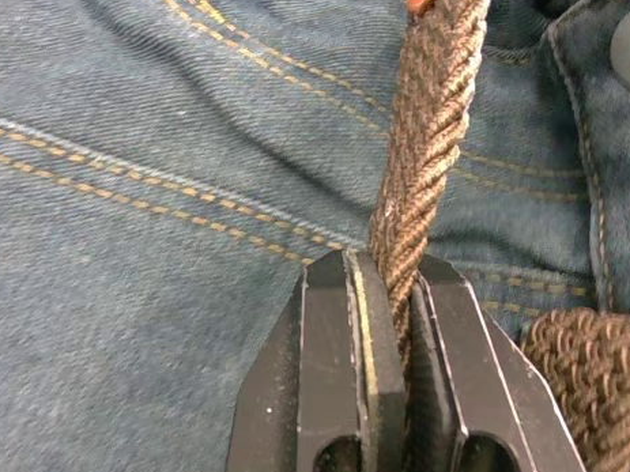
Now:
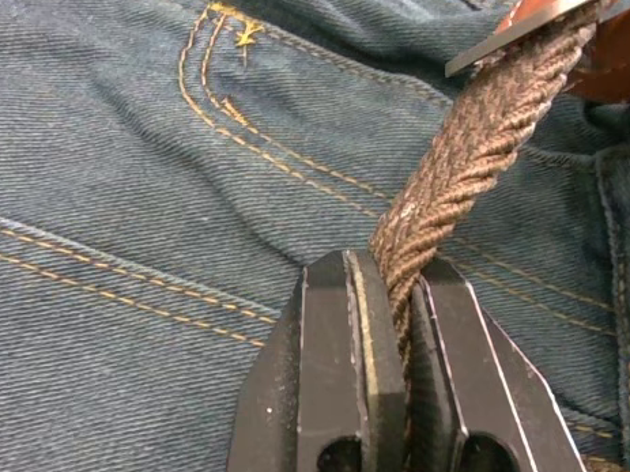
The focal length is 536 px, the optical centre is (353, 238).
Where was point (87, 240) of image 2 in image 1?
[61, 133]
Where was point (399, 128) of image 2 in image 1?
[377, 26]
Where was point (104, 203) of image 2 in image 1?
[76, 96]
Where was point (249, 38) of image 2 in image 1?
out of view
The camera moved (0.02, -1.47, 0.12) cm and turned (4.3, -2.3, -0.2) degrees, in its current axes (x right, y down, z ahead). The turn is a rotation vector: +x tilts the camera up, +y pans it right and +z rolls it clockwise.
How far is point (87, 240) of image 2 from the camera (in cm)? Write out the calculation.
Same point in image 1: (61, 133)
Lens distortion: small
Without the rotation = (61, 133) rotated by (-4.3, 2.3, 0.2) degrees = (92, 175)
Disparity in y = 175 - 240 = -65 px
Pixels from centre = 175 - 238 = -63 px
Depth = (focal length * move down - pixels from centre * move ahead) / disparity = (536 * (-1.47) - (-63) * 0.12) / (-65) = (-787.92 - (-7.56)) / (-65) = -780.36 / (-65) = 12.0 cm
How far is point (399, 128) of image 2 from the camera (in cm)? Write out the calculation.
Same point in image 1: (377, 26)
Lens distortion: small
Without the rotation = (377, 26) rotated by (-4.3, 2.3, 0.2) degrees = (398, 71)
Disparity in y = 71 - 128 = -57 px
Pixels from centre = 71 - 238 = -167 px
Depth = (focal length * move down - pixels from centre * move ahead) / disparity = (536 * (-1.47) - (-167) * 0.12) / (-57) = (-787.92 - (-20.04)) / (-57) = -767.88 / (-57) = 13.5 cm
